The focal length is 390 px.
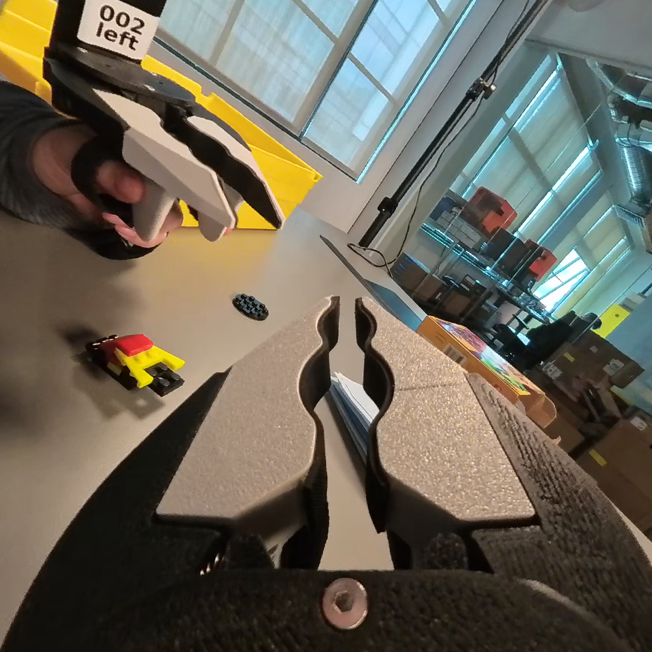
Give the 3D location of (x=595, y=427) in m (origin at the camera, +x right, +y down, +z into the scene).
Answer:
(1.768, 0.662, 2.398)

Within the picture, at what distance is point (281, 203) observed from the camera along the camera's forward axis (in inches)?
21.00

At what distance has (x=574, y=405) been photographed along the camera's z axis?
8.050ft

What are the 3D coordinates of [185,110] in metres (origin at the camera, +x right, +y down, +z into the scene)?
(-0.084, -0.130, 0.245)

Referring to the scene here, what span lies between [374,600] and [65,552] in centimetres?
4.8

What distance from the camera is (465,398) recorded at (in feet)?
0.283

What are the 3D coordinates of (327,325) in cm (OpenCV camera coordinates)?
(0.1, 0.0, 12.0)

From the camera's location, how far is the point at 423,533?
6.7 centimetres

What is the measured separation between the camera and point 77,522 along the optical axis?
2.59 inches

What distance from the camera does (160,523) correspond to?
65 millimetres

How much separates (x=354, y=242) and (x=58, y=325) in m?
0.758

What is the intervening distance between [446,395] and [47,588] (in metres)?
0.077

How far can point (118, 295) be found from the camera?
0.255 meters

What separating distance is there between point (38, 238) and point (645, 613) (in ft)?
1.039

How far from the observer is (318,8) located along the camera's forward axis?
2.671m

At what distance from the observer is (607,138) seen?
4482mm
